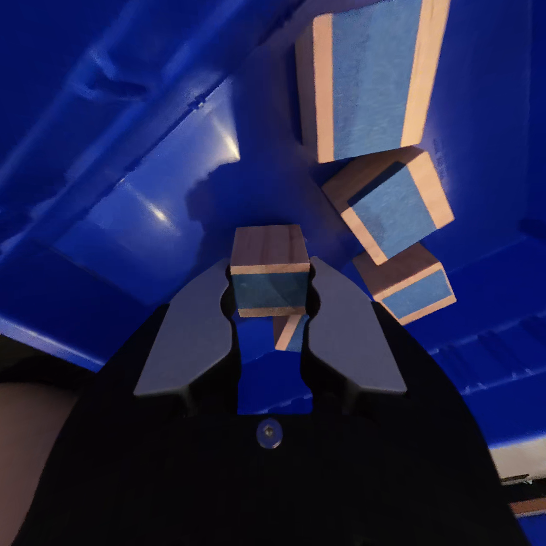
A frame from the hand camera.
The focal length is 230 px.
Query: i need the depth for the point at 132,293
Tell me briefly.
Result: In this image, the depth of the point at 132,293 is roughly 17.2 centimeters.
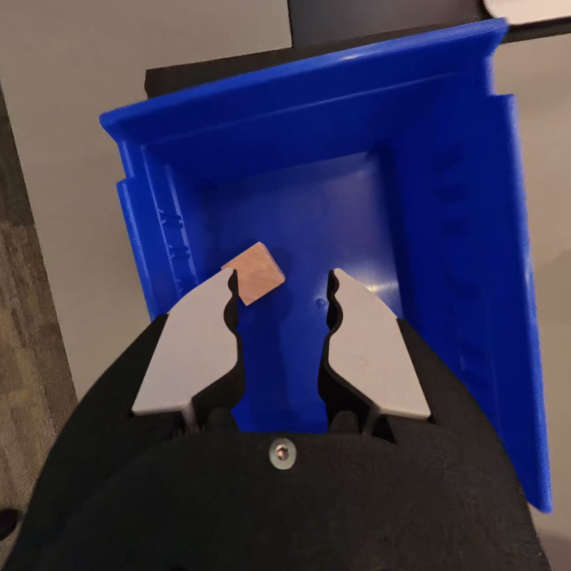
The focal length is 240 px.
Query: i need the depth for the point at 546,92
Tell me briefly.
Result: In this image, the depth of the point at 546,92 is roughly 21.3 centimeters.
